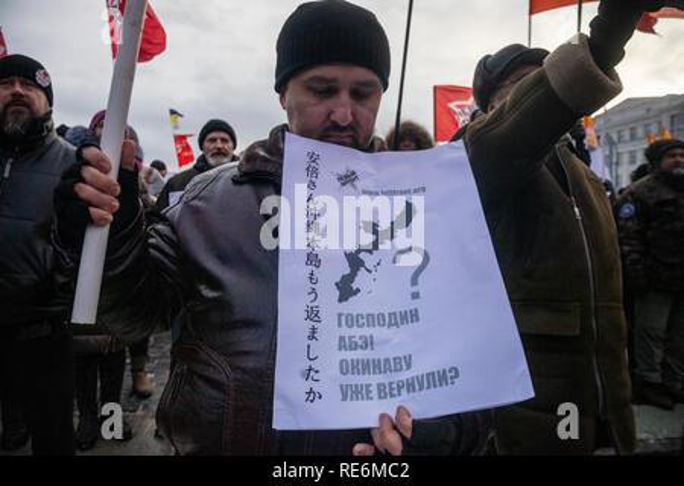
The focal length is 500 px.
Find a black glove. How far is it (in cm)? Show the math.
Position in the image: (79, 207)
Opposite edges: (57, 216), (137, 186)
Span in the image = √((137 − 57)² + (216 − 186)²) = 85 px
Real span ≈ 9.4 cm
Depth = focal length × real span / span in the image = 500 × 9.4 / 85 = 55.3 cm
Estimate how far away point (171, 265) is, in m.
0.695
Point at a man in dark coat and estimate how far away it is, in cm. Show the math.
Position in the image: (210, 158)
Opposite edges: (154, 213), (231, 126)
Span in the image = √((231 − 154)² + (213 − 126)²) = 116 px
Real span ≈ 53.8 cm
Depth = focal length × real span / span in the image = 500 × 53.8 / 116 = 231.9 cm
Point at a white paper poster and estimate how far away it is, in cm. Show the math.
Position in the image: (386, 289)
Opposite edges: (350, 149), (420, 416)
Span in the image = √((420 − 350)² + (416 − 149)²) = 276 px
Real span ≈ 31.1 cm
Depth = focal length × real span / span in the image = 500 × 31.1 / 276 = 56.3 cm
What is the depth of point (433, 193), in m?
0.601
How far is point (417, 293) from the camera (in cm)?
56.5
